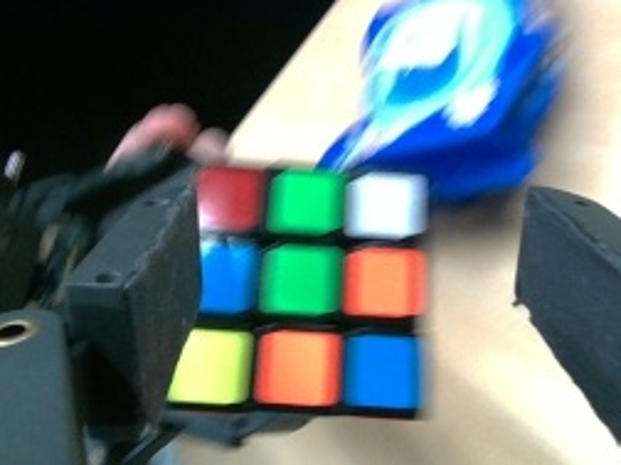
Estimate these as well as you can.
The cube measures 23 mm across.
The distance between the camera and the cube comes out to 154 mm.
